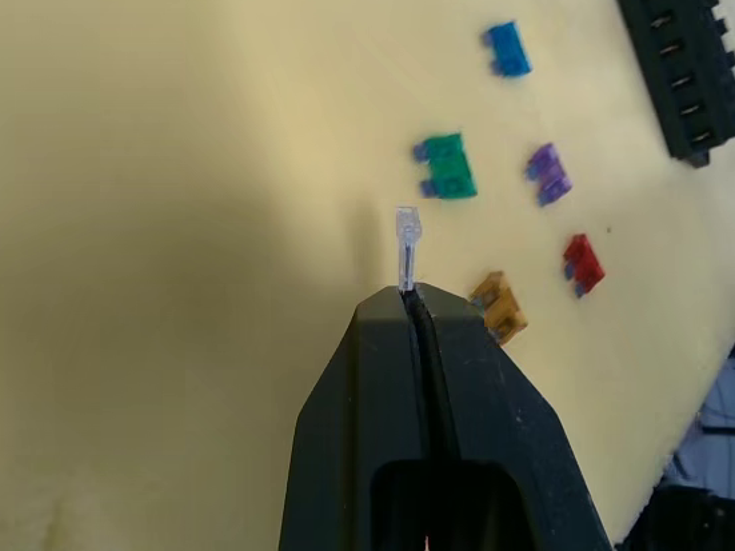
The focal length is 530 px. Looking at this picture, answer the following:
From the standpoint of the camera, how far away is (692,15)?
0.250 meters

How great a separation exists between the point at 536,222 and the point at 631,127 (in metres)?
0.107

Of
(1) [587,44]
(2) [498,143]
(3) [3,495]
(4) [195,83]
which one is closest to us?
(3) [3,495]

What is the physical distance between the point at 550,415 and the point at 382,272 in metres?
0.068

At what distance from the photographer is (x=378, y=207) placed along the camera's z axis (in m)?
0.132

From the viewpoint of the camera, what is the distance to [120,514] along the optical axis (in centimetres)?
8.4

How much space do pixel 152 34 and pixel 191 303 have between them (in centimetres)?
5.4

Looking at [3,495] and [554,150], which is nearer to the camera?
[3,495]

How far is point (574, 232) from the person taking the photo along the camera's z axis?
19.5 cm

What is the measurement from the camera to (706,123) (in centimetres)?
26.0

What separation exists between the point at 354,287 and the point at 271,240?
0.077ft

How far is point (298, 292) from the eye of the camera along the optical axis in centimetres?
11.2

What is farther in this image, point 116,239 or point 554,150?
point 554,150

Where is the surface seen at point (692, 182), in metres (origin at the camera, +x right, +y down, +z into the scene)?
(0.179, -0.051, 0.288)

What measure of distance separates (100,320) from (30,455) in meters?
0.022

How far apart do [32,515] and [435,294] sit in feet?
0.232

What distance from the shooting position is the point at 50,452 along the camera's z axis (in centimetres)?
7.9

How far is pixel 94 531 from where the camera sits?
8.1 centimetres

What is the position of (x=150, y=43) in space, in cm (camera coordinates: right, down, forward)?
(-4.3, -4.6, 10.0)

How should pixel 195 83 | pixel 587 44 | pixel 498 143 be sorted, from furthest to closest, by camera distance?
pixel 587 44, pixel 498 143, pixel 195 83

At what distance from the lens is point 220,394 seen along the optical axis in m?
0.097

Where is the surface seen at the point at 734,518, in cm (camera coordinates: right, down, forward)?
(22.3, 14.8, 32.5)
